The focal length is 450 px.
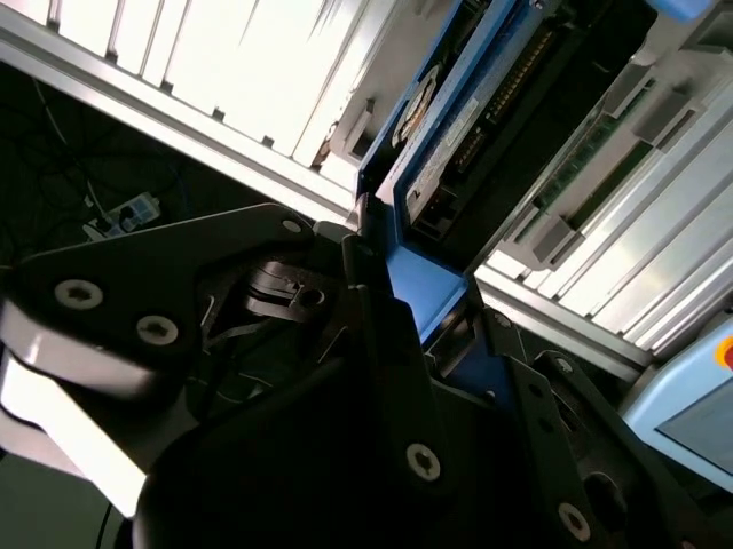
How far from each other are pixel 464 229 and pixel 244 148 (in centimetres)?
25.9

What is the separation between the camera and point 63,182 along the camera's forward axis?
4.052 ft

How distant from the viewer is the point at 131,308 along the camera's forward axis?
0.224 feet

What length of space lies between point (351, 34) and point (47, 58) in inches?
8.40

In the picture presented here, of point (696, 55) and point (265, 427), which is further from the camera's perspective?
point (696, 55)

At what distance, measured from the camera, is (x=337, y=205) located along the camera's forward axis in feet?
1.197

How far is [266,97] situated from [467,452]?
0.304 m

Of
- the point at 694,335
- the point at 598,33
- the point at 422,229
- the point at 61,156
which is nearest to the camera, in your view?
the point at 598,33

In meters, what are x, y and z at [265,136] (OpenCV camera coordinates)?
(-0.075, -0.102, 0.339)

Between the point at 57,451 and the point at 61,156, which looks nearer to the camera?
the point at 57,451

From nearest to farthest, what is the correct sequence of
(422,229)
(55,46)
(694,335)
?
1. (422,229)
2. (55,46)
3. (694,335)

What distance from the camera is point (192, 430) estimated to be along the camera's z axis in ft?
0.205

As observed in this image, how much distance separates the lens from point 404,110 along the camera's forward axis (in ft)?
0.664

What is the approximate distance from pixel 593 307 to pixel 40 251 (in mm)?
1496

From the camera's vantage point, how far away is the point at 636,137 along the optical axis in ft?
1.058

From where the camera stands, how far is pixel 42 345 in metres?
0.061

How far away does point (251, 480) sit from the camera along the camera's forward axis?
0.193 ft

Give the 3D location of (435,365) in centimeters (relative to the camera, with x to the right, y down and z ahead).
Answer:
(2.0, 2.7, 12.9)

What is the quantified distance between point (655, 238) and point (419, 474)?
1.280ft

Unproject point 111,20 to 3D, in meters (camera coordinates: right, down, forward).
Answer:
(-0.170, -0.170, 0.301)

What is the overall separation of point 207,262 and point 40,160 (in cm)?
143.5

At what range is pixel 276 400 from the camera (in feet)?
0.236
